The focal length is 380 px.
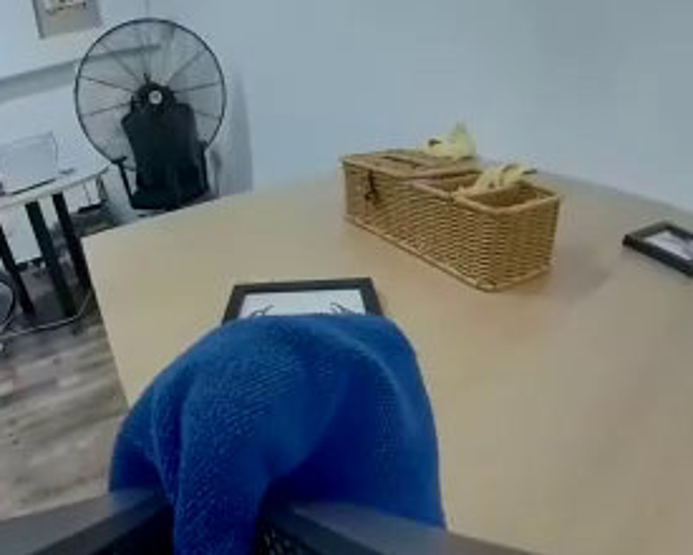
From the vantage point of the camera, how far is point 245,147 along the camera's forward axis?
206.0 centimetres

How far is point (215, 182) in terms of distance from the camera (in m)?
2.54

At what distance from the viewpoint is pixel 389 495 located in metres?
0.11

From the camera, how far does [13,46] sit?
5.516ft

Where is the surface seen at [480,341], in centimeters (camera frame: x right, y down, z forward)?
(11.7, 5.4, 33.9)

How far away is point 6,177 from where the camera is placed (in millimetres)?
1234

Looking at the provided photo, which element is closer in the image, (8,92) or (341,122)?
(341,122)

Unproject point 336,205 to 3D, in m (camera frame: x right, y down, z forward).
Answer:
(-0.016, -0.131, 0.708)

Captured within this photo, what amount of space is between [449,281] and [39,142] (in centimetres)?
186.0

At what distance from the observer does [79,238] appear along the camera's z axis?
2.09m

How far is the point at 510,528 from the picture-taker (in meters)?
0.19

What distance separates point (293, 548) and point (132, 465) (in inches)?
2.11

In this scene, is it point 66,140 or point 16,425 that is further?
point 66,140

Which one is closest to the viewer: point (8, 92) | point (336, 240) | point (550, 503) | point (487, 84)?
point (550, 503)

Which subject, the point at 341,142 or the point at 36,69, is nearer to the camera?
the point at 341,142

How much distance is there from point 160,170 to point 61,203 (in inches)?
24.93

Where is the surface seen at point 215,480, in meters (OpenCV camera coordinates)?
(-0.029, 0.050, 0.081)

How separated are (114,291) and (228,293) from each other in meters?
0.16

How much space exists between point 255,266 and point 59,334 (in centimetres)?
167.7

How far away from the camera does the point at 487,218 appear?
393mm

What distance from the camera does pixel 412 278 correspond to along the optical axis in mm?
448

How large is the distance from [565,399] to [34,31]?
10.320 feet

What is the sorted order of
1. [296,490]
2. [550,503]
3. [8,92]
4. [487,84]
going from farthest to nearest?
[8,92] > [487,84] > [550,503] > [296,490]
